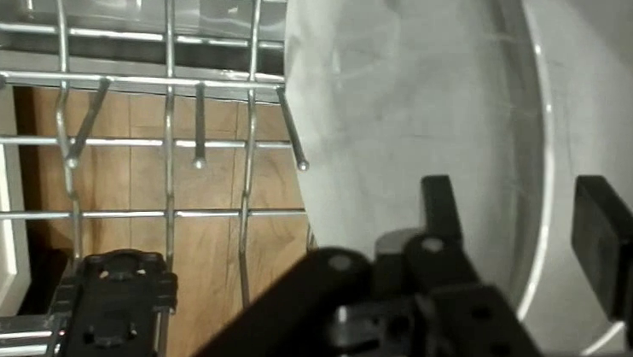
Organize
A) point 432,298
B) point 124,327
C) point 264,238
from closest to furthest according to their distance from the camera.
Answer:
point 432,298, point 124,327, point 264,238

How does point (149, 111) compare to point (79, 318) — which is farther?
point (149, 111)

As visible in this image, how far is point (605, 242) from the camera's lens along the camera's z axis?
0.460 ft

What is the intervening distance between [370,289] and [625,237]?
0.06 metres

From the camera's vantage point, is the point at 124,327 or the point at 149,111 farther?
the point at 149,111

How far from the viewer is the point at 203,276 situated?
1.16 m

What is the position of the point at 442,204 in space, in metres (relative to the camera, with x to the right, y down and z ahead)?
(0.030, 0.006, 0.146)

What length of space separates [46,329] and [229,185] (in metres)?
0.71

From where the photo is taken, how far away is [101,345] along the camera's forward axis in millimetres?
317

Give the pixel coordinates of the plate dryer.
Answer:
(171, 79)

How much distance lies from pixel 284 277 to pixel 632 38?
125 millimetres

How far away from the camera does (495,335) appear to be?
9.0 centimetres

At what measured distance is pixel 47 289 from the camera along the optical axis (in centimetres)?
100.8

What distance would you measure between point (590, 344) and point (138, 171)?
90.7 cm

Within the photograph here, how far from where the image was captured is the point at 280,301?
4.31 inches

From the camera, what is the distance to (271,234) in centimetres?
116.6

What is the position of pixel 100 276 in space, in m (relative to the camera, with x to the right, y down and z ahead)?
(-0.115, 0.053, 0.361)

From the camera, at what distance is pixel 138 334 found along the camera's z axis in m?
0.32
